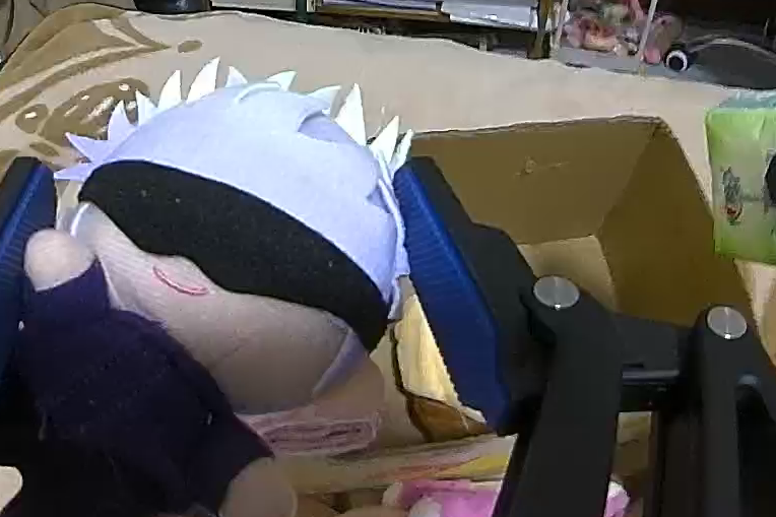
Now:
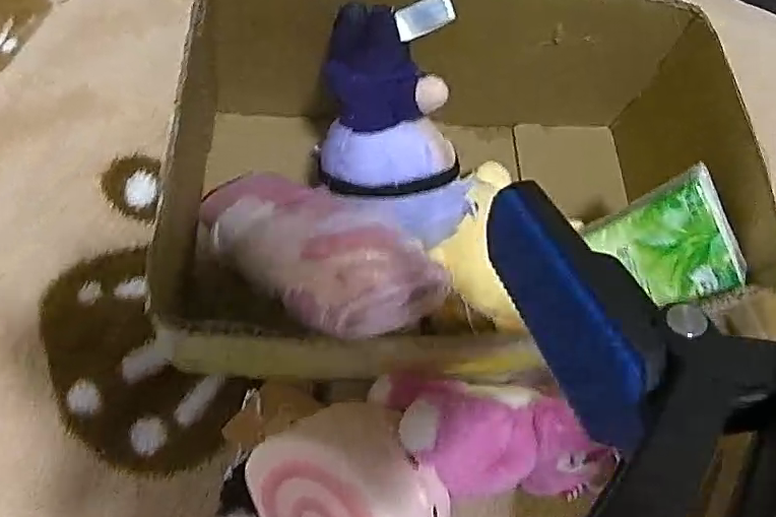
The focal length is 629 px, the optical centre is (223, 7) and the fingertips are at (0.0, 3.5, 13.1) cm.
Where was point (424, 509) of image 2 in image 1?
out of view
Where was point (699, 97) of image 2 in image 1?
[669, 199]
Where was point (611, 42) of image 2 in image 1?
[580, 164]
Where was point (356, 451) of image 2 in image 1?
out of view
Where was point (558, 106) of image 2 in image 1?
[543, 224]
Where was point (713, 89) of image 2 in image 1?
[681, 191]
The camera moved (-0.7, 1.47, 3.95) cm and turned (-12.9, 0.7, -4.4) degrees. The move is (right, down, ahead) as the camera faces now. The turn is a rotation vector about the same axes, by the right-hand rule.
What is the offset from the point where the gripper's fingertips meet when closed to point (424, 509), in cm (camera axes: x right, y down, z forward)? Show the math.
Match in image 1: out of view, so can't triangulate
Estimated depth ≈ 15.7 cm
Right of the camera ≈ 6.9 cm
Down from the camera ≈ 17.4 cm
Offset = (right, down, depth) − fingertips = (6.9, 17.4, 15.7) − (0.0, 3.5, 13.1) = (6.9, 13.9, 2.6) cm
Between the fingers? no
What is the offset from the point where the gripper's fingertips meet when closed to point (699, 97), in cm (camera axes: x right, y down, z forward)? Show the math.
Match in image 1: (669, 199)
Lens distortion: too large to triangulate
Estimated depth ≈ 23.7 cm
Right of the camera ≈ 23.0 cm
Down from the camera ≈ 4.3 cm
Offset = (right, down, depth) − fingertips = (23.0, 4.3, 23.7) − (0.0, 3.5, 13.1) = (23.0, 0.8, 10.6) cm
Between the fingers? no
